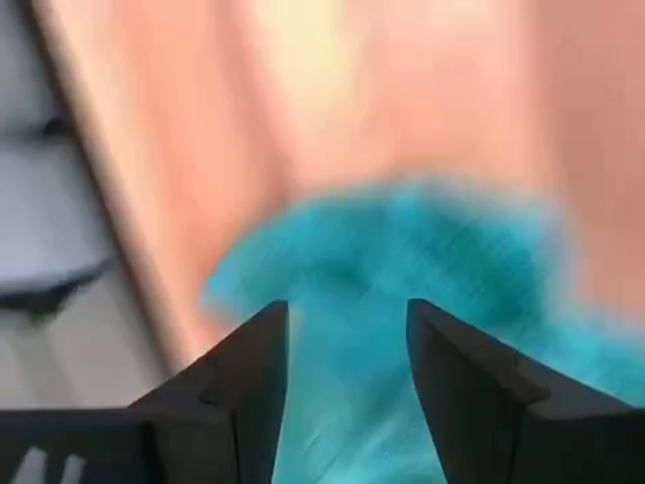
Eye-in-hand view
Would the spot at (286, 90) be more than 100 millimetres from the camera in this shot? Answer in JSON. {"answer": true}
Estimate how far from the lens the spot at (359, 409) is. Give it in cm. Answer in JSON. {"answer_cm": 19.1}
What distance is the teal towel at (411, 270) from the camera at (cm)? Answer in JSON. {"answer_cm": 16.9}
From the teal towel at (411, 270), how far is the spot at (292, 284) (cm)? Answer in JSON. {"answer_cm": 5.1}
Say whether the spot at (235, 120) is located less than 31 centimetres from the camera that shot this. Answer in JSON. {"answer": true}
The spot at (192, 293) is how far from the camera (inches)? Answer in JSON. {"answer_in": 8.2}
